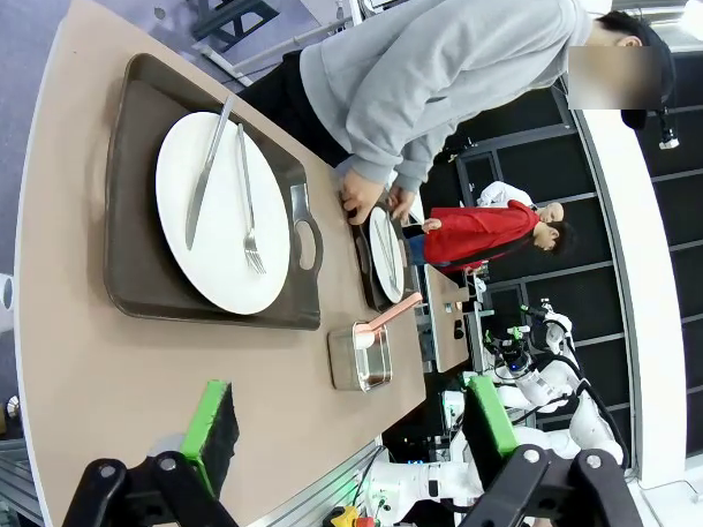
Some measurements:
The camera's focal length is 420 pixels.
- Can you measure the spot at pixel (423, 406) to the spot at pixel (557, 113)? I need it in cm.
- 407.5 centimetres
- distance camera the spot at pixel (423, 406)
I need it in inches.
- 81.6 inches
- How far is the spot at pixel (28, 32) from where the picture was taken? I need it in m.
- 1.006 metres
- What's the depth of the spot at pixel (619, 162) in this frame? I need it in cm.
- 385.6 centimetres
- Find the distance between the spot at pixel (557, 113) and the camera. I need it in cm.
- 443.6 centimetres
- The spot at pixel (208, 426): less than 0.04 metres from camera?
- no
